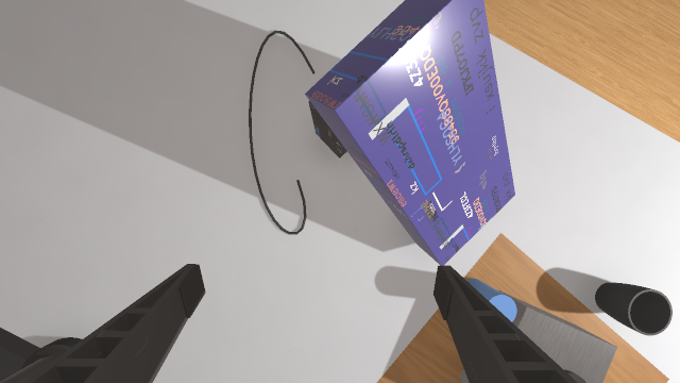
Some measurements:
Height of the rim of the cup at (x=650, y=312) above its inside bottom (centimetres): 4.0 centimeters
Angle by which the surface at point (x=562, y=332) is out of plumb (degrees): 90 deg
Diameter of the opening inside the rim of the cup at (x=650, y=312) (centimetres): 4.9 centimeters
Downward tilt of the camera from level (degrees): 88 deg
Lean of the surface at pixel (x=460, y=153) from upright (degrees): 49 deg
